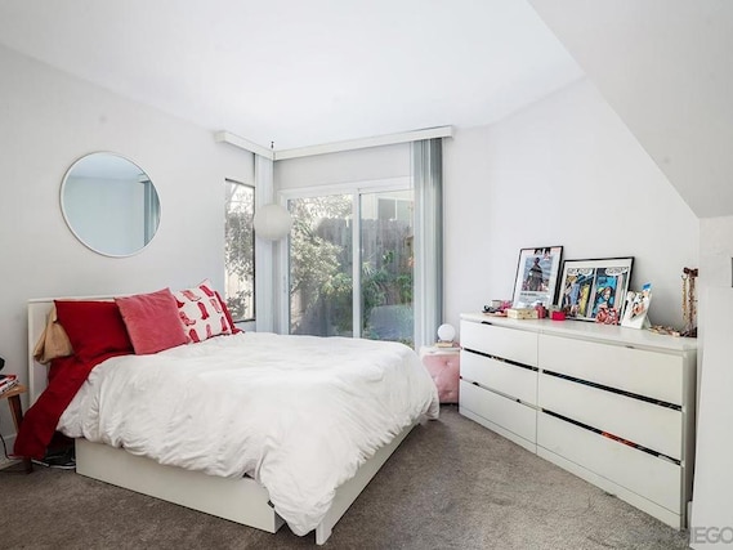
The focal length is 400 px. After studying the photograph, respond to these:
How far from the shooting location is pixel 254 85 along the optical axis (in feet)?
9.70

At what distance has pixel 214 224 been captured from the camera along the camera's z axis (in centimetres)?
392

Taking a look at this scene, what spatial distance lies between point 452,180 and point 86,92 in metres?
2.95

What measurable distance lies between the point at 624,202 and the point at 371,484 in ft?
7.55

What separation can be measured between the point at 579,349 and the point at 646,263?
2.51 feet

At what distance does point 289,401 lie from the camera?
1701 mm

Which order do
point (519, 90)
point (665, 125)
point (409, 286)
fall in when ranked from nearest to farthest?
point (665, 125) < point (519, 90) < point (409, 286)

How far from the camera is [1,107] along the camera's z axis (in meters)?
2.47

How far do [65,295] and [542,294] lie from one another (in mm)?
3362

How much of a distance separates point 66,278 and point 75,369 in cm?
78

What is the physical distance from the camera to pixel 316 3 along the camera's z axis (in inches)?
80.5

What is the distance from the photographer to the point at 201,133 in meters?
3.79

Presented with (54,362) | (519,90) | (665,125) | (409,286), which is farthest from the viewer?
(409,286)

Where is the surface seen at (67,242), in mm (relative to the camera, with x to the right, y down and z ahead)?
(-2005, -216, 2783)

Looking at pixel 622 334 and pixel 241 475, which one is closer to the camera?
pixel 241 475

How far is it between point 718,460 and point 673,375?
354mm

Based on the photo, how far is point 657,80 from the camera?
143 centimetres

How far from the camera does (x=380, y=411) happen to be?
2.08 m

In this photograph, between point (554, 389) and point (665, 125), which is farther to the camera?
point (554, 389)

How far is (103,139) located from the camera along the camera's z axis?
3.00m

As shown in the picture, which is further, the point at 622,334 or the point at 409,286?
the point at 409,286

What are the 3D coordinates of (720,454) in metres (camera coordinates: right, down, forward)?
(1.35, 0.68, 1.49)

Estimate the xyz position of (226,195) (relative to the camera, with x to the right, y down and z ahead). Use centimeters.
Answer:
(-140, -80, 409)
